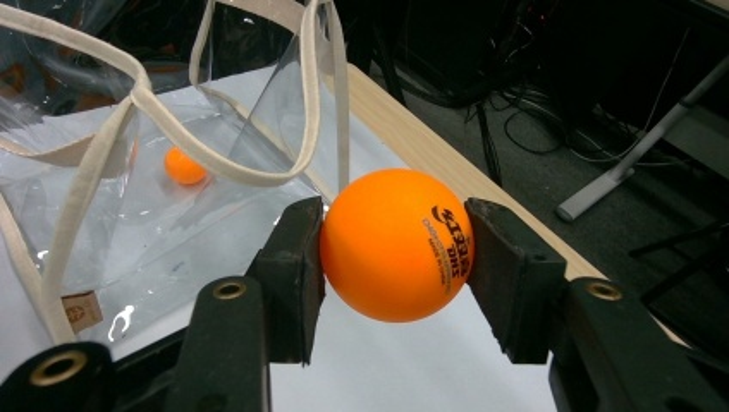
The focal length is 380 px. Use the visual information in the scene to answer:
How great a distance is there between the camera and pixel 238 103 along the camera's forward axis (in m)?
0.45

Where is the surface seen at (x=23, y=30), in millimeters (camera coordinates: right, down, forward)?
(-180, -93, 196)

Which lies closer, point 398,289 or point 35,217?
point 398,289

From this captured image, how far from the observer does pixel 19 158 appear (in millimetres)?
357

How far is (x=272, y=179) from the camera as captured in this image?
0.18 metres

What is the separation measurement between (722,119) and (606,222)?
448 millimetres

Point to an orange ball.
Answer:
(396, 244)

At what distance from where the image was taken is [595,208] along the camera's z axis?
1.39m

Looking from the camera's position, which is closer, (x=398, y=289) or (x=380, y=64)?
(x=398, y=289)

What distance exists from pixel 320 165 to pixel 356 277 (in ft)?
1.11

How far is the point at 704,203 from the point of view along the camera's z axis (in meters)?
1.50

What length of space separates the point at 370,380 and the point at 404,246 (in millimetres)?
239

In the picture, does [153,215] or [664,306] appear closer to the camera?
[153,215]

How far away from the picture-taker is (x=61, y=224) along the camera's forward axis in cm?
20.2

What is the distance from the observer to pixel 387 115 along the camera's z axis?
53.0 cm

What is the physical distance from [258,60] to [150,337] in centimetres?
35.6

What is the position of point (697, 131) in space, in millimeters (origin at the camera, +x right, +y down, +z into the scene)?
(1085, -242, 1208)

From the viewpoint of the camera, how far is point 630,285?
1187 mm
